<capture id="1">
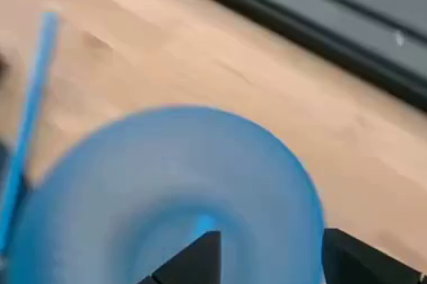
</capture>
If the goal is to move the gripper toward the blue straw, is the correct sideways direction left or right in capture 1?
left
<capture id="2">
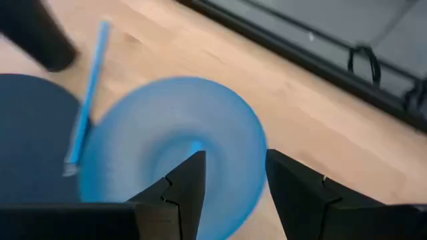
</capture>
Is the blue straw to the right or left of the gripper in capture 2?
left
